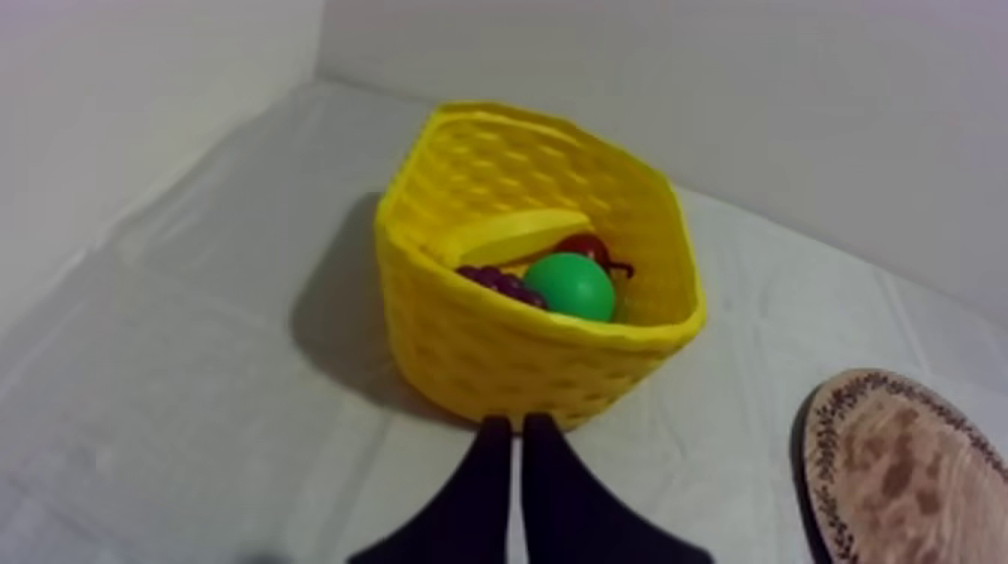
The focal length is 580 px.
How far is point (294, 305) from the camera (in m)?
0.355
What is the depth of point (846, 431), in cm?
33.4
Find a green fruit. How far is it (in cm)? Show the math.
Position in the image: (569, 279)
Edge pixels: (525, 273), (614, 293)
Apparent size = √((614 − 525)² + (293 − 273)²) = 91 px
Real size ≈ 5.8 cm
Distance from the camera = focal length × real size / apparent size = 580 × 5.8 / 91 = 37.0 cm
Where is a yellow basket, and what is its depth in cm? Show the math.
Position in the image: (498, 357)
Edge pixels: (388, 193), (665, 357)
Apparent size = √((665 − 388)² + (357 − 193)²) = 322 px
Real size ≈ 15.8 cm
Distance from the camera = focal length × real size / apparent size = 580 × 15.8 / 322 = 28.5 cm
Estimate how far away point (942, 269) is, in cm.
58.4
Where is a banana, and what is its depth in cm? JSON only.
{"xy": [506, 237], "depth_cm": 43.3}
